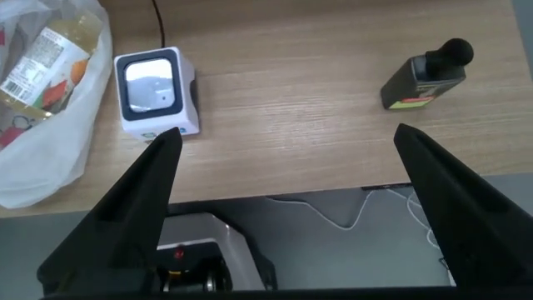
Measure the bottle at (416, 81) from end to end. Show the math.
Actual size ~ 13.4 cm
Edges: (382, 103), (471, 47)
Apparent size = sqrt((471 - 382)**2 + (103 - 47)**2) = 105 px
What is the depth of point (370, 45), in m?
0.431
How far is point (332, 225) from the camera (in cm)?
111.2
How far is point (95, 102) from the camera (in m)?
0.406
